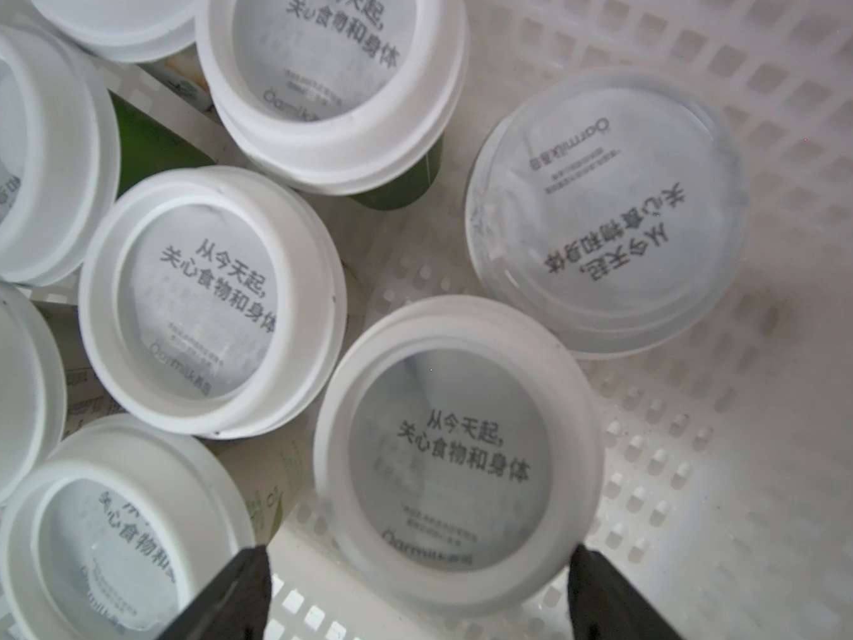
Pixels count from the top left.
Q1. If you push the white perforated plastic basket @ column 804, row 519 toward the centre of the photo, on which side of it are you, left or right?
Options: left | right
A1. right

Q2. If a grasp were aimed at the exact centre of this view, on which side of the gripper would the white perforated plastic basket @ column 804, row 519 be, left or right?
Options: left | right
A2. right

